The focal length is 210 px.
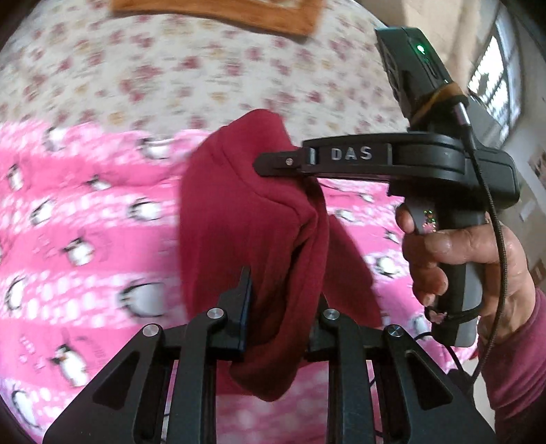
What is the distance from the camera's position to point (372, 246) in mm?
381

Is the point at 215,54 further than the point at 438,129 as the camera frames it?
Yes

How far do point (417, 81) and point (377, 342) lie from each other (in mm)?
114

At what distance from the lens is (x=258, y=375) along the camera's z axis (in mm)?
82

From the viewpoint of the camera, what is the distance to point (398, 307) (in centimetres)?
28.6

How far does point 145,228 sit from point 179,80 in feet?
0.78

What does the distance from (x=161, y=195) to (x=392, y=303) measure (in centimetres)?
40.5

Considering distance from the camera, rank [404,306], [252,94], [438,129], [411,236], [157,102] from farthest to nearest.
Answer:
[252,94] > [404,306] > [157,102] > [411,236] > [438,129]

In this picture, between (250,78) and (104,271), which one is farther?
(250,78)

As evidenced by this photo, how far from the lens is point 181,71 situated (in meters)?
0.26

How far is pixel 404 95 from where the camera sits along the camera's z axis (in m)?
0.07

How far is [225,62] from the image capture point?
0.28 metres

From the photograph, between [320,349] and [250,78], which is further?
[250,78]

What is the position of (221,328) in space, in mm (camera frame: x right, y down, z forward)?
(-19, 40, 71)

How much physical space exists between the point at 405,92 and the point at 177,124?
0.32 meters

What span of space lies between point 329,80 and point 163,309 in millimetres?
501

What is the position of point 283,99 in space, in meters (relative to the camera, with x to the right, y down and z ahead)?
(0.021, -0.234, 0.358)

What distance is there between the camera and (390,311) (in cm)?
27.5

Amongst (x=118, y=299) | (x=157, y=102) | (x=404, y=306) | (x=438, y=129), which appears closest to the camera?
(x=438, y=129)

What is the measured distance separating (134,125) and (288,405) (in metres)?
0.42

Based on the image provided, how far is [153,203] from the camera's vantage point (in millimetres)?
281

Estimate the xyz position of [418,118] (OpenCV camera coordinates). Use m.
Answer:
(0.064, -0.046, 0.070)

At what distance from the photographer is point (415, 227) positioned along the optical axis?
0.09 m
